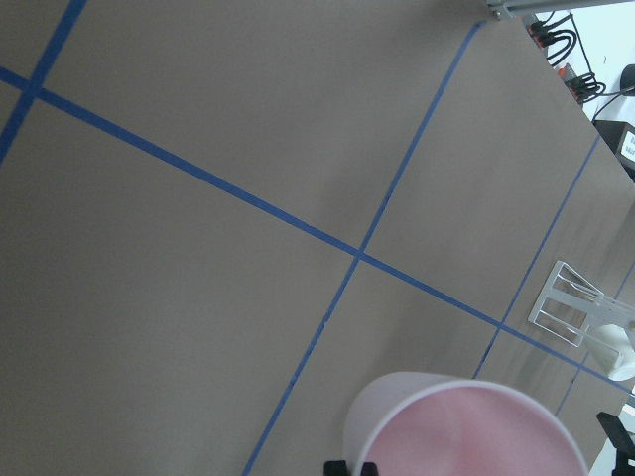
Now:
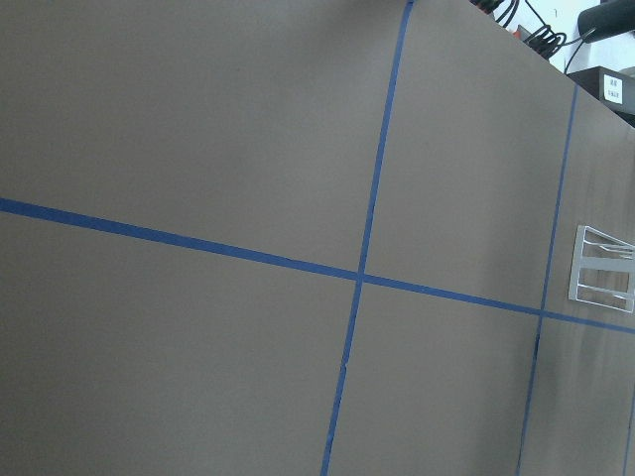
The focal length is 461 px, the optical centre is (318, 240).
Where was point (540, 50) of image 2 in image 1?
[577, 93]
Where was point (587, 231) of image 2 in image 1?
[564, 267]
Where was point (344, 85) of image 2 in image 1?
[397, 85]
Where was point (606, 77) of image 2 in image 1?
[629, 134]
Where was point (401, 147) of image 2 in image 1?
[428, 151]
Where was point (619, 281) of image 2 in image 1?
[576, 317]
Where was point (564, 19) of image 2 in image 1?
[610, 67]
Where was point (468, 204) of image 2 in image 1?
[469, 217]
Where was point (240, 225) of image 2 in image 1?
[274, 184]
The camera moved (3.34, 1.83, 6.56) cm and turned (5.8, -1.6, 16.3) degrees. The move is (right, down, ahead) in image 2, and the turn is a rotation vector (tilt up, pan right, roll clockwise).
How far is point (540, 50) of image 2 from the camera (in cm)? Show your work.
Same point in image 1: (577, 93)
Lens distortion: small
With the camera's turn undone = (577, 93) rotated by (-5.8, 1.6, -16.3) degrees = (540, 74)
Parallax in y = 74 - 50 = 24 px
Pixels from centre = 74 - 240 = -166 px
Depth = (focal length * move down - pixels from centre * move ahead) / parallax = (461 * 1.83 - (-166) * 6.56) / 24 = (843.63 - (-1088.96)) / 24 = 1932.59 / 24 = 80.5 cm
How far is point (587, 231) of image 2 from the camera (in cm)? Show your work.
Same point in image 1: (564, 267)
Lens distortion: small
With the camera's turn undone = (564, 267) rotated by (-5.8, 1.6, -16.3) degrees = (586, 241)
Parallax in y = 241 - 231 = 10 px
Pixels from centre = 241 - 240 = 1 px
Depth = (focal length * move down - pixels from centre * move ahead) / parallax = (461 * 1.83 - 1 * 6.56) / 10 = (843.63 - 6.56) / 10 = 837.07 / 10 = 83.7 cm
